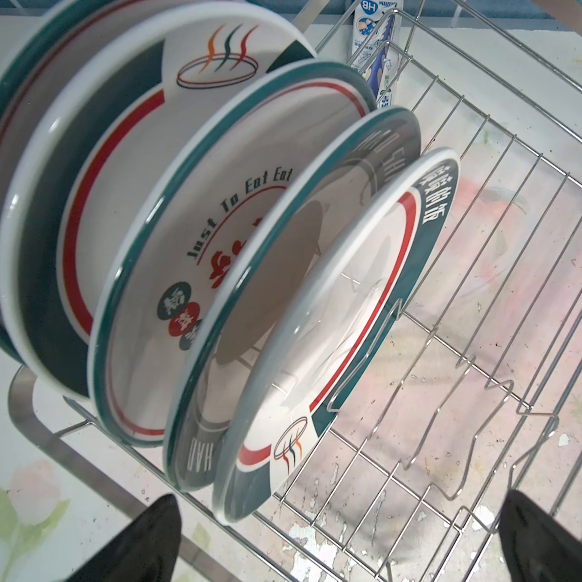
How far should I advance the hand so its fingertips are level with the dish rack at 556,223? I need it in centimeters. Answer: About 26.4 cm
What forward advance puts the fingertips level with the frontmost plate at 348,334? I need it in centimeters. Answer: About 12.5 cm
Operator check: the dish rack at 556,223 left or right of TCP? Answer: Right
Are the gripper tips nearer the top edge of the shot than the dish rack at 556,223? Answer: No
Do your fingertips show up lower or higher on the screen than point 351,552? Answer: Higher
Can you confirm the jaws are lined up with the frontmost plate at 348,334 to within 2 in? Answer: Yes
